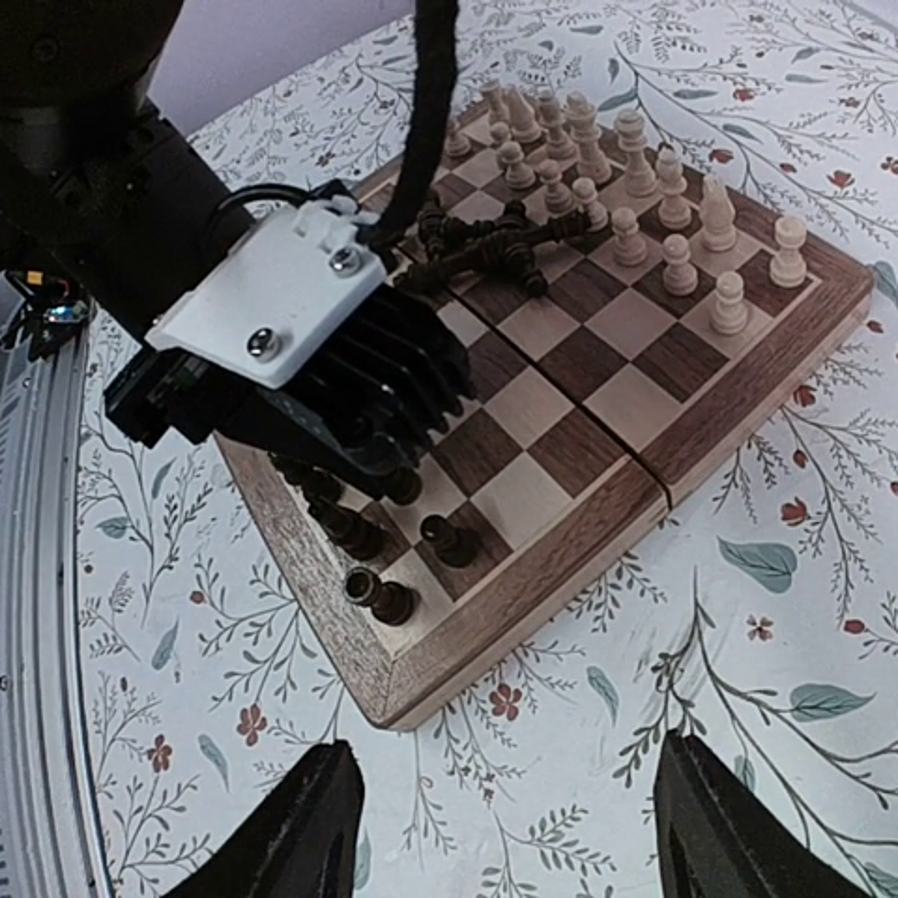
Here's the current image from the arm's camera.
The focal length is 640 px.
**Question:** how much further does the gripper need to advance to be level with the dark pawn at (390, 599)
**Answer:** 4.8 in

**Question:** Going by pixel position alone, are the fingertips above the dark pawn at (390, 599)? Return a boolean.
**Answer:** false

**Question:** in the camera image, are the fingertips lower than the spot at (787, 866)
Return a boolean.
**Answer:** false

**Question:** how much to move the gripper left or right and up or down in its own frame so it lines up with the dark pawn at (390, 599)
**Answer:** left: 1.5 in, down: 2.5 in

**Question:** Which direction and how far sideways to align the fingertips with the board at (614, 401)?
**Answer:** right: 1.9 in

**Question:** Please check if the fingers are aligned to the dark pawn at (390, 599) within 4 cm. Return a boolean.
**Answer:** false

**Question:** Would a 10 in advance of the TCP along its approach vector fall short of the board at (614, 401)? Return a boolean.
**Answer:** false

